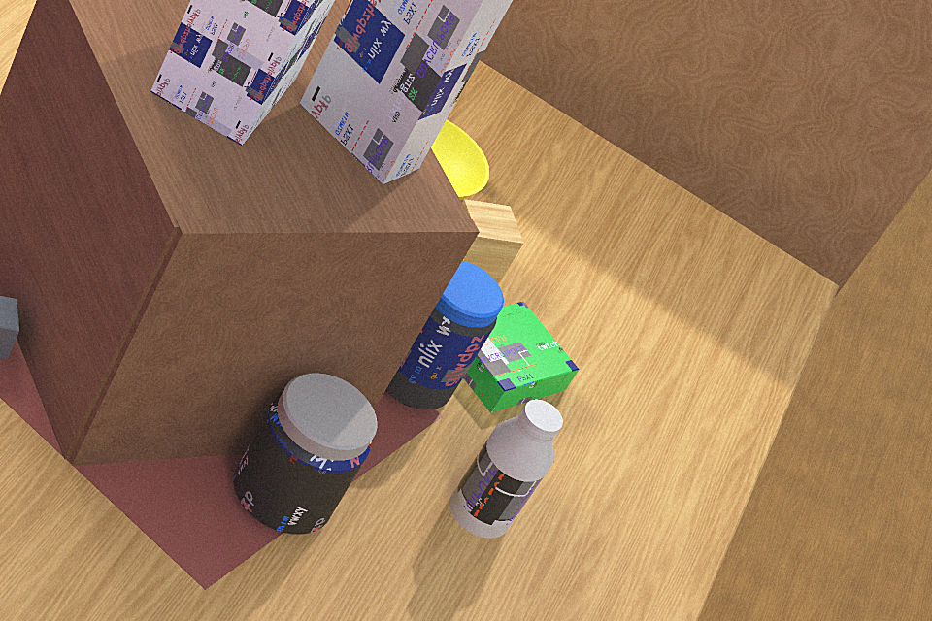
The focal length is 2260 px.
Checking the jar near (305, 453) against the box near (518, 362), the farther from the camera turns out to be the box.
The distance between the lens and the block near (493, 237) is 6.1 ft.
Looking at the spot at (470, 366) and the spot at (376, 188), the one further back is the spot at (470, 366).
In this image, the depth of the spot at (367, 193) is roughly 5.0 ft.
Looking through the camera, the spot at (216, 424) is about 5.2 ft away.
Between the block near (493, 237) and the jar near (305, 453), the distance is 1.3 ft.
